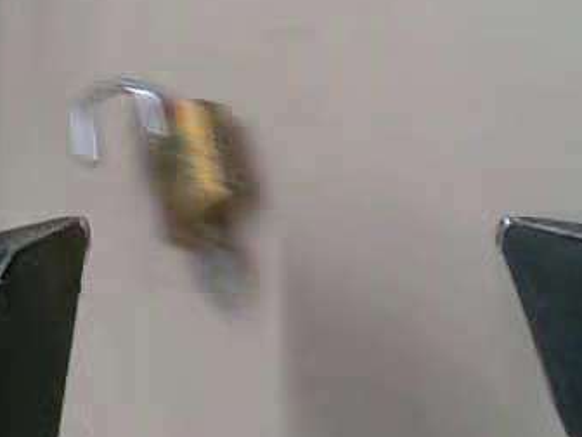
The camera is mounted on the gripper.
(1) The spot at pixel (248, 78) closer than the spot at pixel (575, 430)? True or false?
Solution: false
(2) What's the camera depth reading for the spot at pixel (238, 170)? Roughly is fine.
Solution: approx. 0.14 m
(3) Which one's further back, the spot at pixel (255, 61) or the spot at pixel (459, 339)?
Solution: the spot at pixel (255, 61)
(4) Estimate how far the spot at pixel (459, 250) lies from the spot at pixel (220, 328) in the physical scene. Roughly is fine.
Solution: approx. 0.05 m
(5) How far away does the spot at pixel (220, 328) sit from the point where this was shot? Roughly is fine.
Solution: approx. 0.14 m
